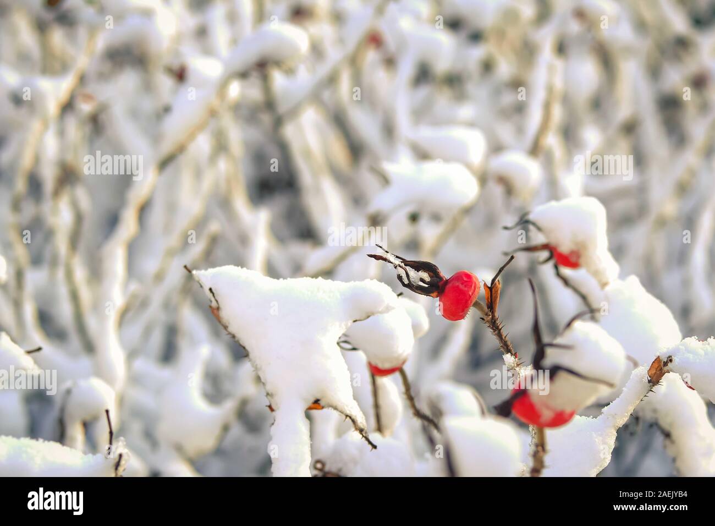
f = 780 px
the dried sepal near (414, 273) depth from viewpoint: 26.4 cm
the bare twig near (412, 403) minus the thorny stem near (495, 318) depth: 4.3 cm
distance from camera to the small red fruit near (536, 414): 24.4 cm
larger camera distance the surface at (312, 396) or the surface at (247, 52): The surface at (247, 52)
